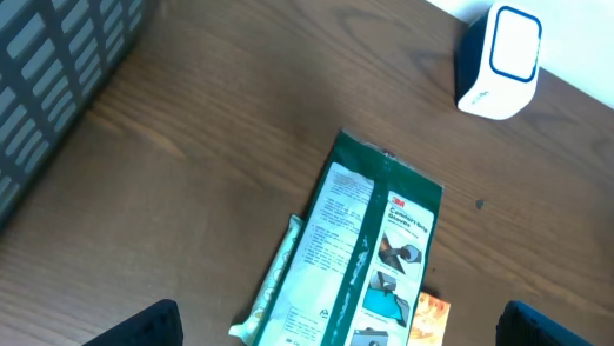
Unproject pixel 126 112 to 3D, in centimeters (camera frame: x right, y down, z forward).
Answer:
(-17.0, -5.7, 37.8)

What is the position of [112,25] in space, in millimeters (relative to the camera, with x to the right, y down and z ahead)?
(-145, -110, 301)

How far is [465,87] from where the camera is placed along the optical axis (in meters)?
0.478

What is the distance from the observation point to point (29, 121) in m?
0.255

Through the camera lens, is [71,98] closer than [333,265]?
Yes

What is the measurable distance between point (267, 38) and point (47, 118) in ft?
0.805

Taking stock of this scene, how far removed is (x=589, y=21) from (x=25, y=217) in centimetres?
67.9

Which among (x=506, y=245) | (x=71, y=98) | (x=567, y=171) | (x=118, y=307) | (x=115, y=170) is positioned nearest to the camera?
(x=71, y=98)

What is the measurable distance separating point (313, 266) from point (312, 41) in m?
0.269

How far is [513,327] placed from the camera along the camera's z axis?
83mm

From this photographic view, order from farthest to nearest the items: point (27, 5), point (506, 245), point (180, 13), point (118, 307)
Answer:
point (506, 245) → point (180, 13) → point (118, 307) → point (27, 5)

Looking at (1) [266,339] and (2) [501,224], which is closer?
(1) [266,339]

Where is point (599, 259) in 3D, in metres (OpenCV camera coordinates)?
(0.411, 0.121, 0.498)

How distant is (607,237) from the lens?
1.687ft

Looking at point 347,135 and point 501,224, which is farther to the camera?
point 501,224

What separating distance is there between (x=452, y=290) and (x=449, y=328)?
42 millimetres

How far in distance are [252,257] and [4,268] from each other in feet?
0.635

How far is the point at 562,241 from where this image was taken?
48.7 cm

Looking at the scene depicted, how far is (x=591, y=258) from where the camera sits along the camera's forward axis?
1.622 ft

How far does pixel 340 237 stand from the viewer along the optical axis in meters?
0.368

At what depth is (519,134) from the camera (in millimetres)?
520

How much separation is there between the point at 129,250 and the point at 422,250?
281mm

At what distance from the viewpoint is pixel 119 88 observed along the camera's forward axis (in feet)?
1.256
